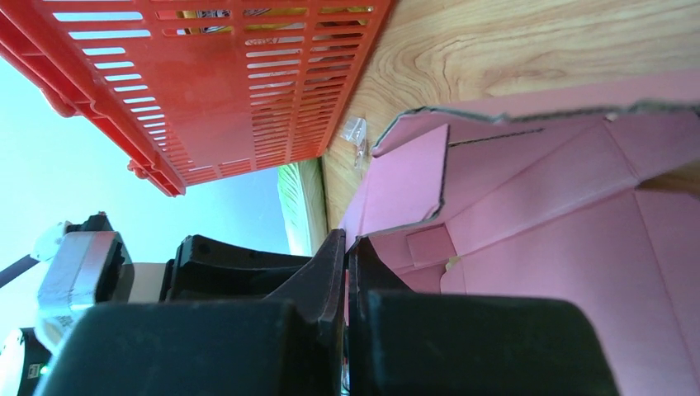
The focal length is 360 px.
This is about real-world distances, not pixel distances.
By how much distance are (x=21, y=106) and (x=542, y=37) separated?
82.3 centimetres

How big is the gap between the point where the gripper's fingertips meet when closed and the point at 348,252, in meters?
0.034

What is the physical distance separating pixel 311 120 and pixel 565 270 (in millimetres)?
329

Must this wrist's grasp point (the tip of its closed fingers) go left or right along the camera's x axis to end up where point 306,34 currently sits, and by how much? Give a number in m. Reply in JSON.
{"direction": "left", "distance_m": 0.023}

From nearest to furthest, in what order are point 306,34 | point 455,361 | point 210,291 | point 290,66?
point 455,361, point 210,291, point 306,34, point 290,66

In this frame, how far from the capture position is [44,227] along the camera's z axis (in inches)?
27.21

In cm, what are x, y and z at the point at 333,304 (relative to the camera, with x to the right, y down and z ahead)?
(-0.3, 2.3, 7.3)

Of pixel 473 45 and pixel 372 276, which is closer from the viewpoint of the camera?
pixel 372 276

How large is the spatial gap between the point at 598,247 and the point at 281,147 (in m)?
0.398

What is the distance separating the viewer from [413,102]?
25.4 cm

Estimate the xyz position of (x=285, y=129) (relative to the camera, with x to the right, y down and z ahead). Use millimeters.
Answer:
(-72, -79, 418)

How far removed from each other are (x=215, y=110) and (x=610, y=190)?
309mm

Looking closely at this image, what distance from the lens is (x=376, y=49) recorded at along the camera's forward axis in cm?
30.8

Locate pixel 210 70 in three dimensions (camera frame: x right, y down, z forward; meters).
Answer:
(-0.103, -0.096, 0.268)

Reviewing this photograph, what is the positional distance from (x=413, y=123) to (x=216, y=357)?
8.0 centimetres

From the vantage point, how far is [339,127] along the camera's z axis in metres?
0.472

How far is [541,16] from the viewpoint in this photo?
139mm

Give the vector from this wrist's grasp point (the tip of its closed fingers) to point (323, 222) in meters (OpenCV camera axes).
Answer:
(-0.033, 0.029, 0.477)

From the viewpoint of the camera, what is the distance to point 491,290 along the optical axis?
7.26 inches

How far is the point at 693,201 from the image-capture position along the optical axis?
9.7 centimetres

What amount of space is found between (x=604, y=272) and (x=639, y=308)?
1.4 centimetres

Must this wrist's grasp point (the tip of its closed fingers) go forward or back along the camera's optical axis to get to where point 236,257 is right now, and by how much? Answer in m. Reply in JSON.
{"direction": "forward", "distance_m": 0.076}

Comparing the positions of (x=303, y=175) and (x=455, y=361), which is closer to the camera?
(x=455, y=361)

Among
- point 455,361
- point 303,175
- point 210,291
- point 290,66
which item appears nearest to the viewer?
point 455,361

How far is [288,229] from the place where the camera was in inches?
24.70

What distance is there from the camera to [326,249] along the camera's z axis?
11.6cm

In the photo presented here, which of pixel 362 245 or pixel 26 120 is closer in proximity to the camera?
pixel 362 245
